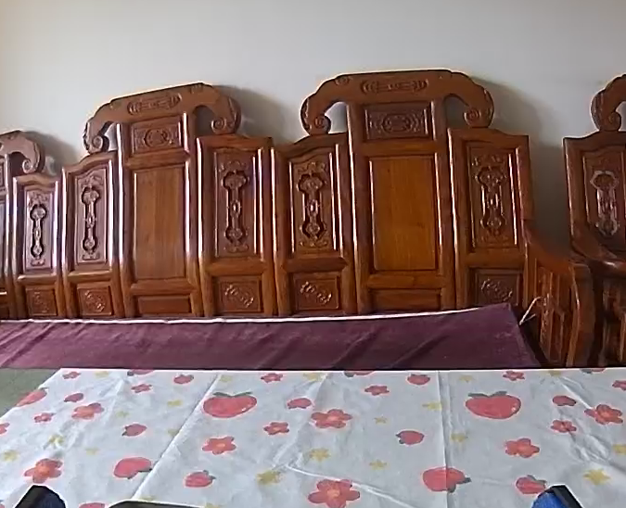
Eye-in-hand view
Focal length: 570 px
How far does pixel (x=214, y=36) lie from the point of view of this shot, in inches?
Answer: Approximately 63 inches.
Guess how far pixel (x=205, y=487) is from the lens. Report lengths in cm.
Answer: Somewhere near 61 centimeters.
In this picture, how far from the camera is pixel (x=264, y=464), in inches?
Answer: That's 26 inches.
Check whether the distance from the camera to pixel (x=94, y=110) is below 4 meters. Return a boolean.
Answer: true
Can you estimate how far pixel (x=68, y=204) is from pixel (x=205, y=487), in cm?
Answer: Just about 137 centimeters.
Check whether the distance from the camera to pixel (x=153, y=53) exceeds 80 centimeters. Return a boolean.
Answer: true
